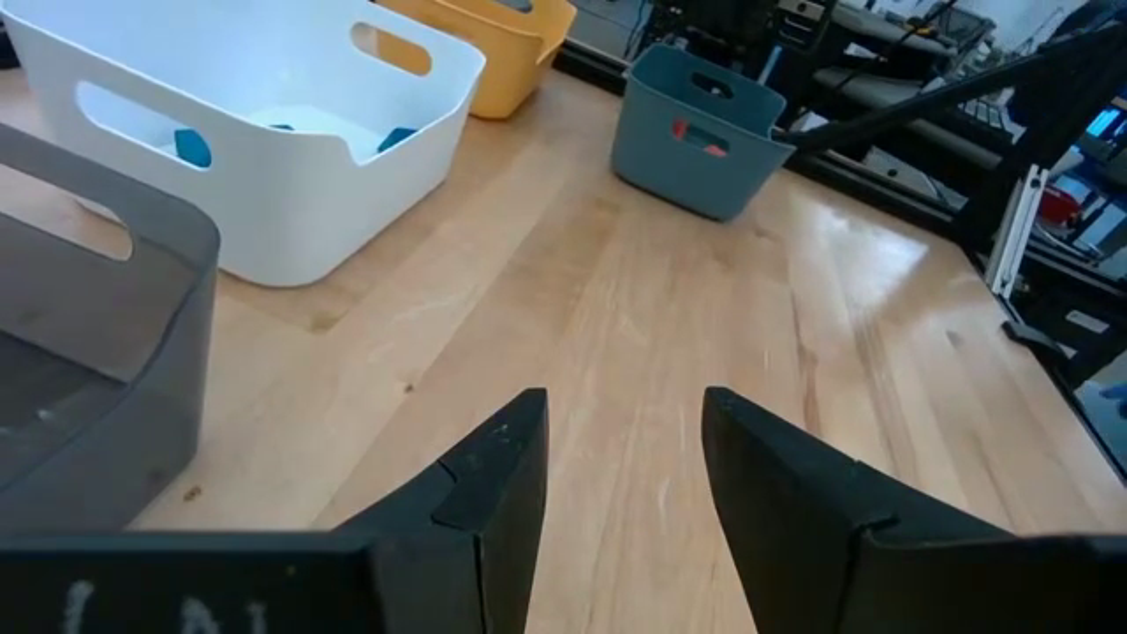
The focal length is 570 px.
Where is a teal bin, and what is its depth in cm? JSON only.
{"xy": [698, 152], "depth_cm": 43.7}
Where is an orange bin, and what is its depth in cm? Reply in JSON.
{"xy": [518, 37], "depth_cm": 43.1}
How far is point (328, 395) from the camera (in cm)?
22.2
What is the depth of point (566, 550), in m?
0.204
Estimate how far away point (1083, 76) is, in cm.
55.2
